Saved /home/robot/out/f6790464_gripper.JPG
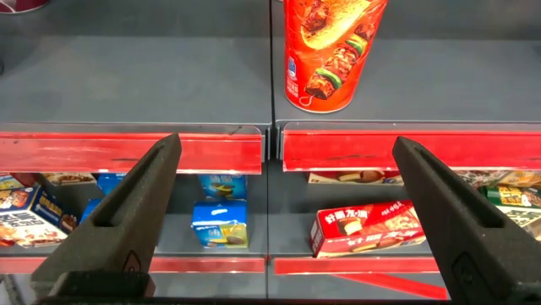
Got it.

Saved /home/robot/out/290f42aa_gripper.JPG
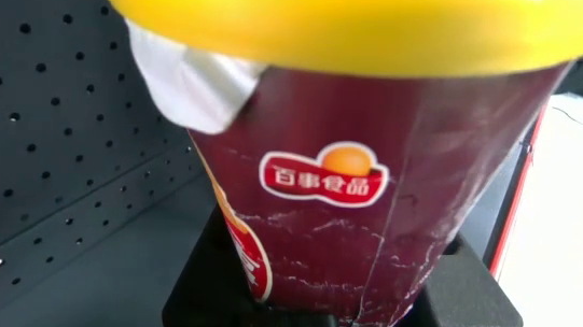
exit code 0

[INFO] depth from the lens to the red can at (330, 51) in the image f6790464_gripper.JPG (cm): 20.0
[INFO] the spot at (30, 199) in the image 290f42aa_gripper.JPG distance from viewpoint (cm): 24.5
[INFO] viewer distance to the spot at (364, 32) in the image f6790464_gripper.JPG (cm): 19.4
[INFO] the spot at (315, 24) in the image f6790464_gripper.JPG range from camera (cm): 18.7
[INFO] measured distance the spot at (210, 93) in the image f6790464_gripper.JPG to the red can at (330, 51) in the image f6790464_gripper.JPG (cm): 11.9
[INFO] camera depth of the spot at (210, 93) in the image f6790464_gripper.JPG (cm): 26.2
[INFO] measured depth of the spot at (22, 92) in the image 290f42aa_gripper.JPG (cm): 21.4
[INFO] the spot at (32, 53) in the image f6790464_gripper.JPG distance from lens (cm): 30.6
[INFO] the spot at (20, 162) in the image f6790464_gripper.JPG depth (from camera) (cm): 25.2
